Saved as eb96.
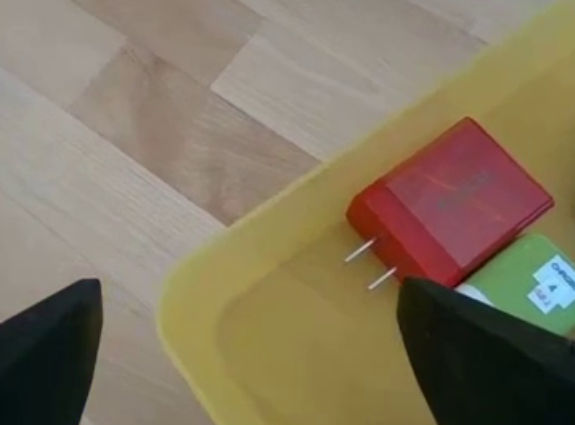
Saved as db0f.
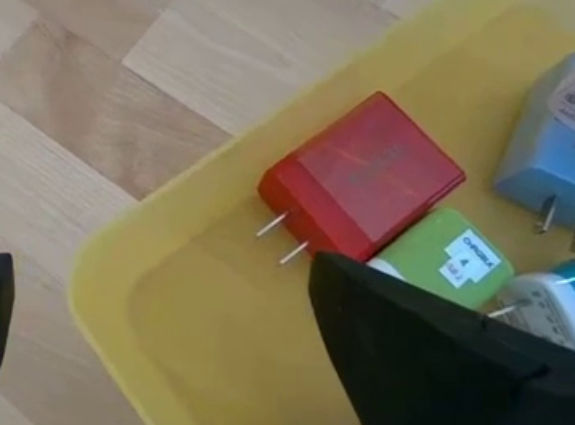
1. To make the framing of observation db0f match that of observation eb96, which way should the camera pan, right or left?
Left
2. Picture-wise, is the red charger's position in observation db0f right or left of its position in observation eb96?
Left
